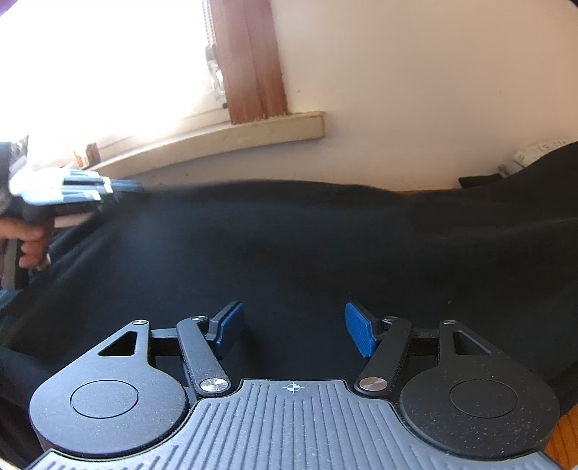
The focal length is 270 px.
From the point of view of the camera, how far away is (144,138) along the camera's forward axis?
1.370 ft

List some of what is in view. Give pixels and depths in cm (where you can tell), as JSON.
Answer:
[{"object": "sill", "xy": [217, 139], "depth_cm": 29.9}, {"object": "wooden table", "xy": [564, 445]}]

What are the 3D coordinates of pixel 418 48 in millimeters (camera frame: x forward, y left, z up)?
(252, -160, 252)

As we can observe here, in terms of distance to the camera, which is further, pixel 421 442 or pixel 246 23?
pixel 246 23

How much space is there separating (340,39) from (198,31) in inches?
9.97

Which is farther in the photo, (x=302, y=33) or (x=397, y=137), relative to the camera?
(x=397, y=137)

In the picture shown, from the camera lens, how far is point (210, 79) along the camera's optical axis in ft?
1.218

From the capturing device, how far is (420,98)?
0.290m

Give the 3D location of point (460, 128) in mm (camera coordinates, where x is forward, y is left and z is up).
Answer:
(304, -234, 163)

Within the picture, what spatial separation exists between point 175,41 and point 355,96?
340 millimetres

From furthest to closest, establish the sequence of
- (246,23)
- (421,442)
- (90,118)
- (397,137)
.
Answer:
1. (90,118)
2. (397,137)
3. (246,23)
4. (421,442)

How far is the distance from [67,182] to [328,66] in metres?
0.357

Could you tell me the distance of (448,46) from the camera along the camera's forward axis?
0.797 ft

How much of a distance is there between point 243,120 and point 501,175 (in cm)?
38.1

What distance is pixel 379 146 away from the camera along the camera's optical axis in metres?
0.331

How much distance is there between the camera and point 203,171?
1.174 ft

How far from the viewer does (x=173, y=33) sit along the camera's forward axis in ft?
1.095

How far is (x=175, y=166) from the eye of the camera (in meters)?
0.353
